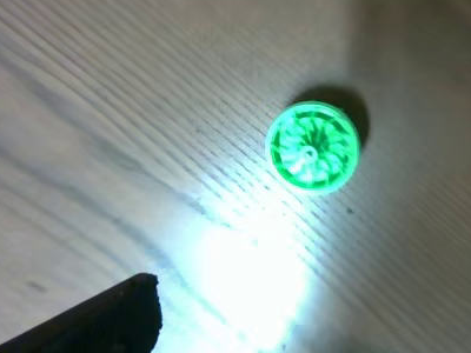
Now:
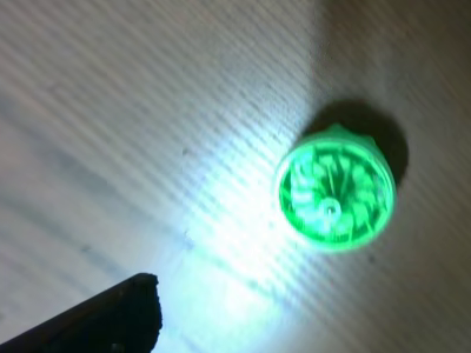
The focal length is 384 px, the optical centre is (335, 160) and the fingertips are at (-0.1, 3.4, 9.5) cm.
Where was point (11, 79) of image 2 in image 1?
[65, 83]
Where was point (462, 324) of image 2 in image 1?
[430, 264]
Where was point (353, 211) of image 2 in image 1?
[328, 159]
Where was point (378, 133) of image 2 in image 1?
[346, 105]
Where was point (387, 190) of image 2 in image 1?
[352, 140]
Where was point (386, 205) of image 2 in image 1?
[353, 153]
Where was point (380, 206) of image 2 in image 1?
[348, 153]
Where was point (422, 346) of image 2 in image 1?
[399, 288]
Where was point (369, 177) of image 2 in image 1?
[338, 131]
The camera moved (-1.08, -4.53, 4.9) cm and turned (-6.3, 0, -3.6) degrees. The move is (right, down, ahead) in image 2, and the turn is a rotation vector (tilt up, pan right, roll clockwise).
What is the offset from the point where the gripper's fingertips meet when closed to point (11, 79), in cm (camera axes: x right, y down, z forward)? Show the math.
Same point in image 1: (65, 83)
Lens distortion: small
Without the rotation = (65, 83) rotated by (6.3, 0, 3.6) degrees = (63, 20)
Shift in y = 20 - 79 = -59 px
Pixels from centre = 20 - 160 = -140 px
Depth = (focal length × move down - pixels from centre × move ahead) / shift = (384 × (-4.53) - (-140) × 4.9) / (-59) = (-1739.52 - (-686)) / (-59) = -1053.52 / (-59) = 17.9 cm
Right of the camera ≈ -15.4 cm
Down from the camera ≈ -3.8 cm
Offset = (right, down, depth) - fingertips = (-15.4, -3.8, 17.9) - (-0.1, 3.4, 9.5) = (-15.3, -7.2, 8.4) cm
Between the fingers? no
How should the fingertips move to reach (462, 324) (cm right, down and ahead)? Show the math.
Same point in image 1: (430, 264)
Lens distortion: small
Without the rotation = (430, 264) rotated by (6.3, 0, 3.6) degrees = (422, 225)
Shift in y = 225 - 324 = -99 px
Pixels from centre = 225 - 160 = 65 px
Depth = (focal length × move down - pixels from centre × move ahead) / shift = (384 × (-4.53) - 65 × 4.9) / (-99) = (-1739.52 - 318.5) / (-99) = -2058.02 / (-99) = 20.8 cm
Right of the camera = (x - centre x) × depth / focal length = (462 - 335) × 20.8 / 384 = 6.9 cm
Down from the camera = (y - centre y) × depth / focal length = (324 - 160) × 20.8 / 384 = 8.9 cm
Offset = (right, down, depth) - fingertips = (6.9, 8.9, 20.8) - (-0.1, 3.4, 9.5) = (7.0, 5.5, 11.3) cm
Between the fingers? no
